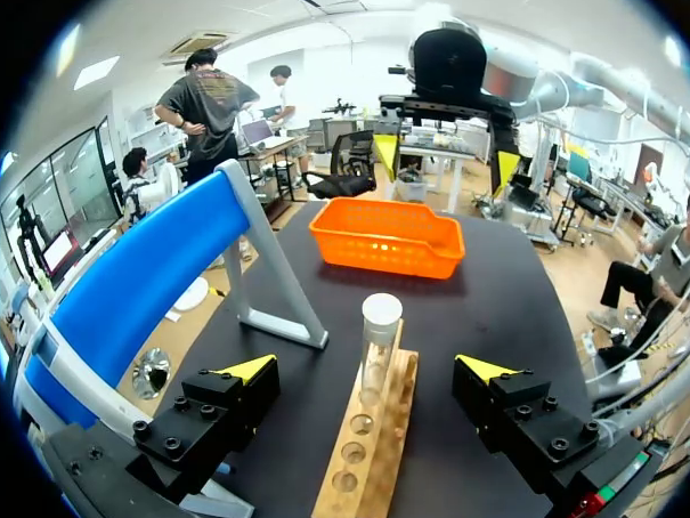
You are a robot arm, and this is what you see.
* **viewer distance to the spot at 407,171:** 8ft
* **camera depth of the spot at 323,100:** 14ft
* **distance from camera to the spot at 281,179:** 9ft
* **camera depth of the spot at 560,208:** 8ft
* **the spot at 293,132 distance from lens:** 8ft
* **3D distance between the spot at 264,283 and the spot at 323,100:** 17ft
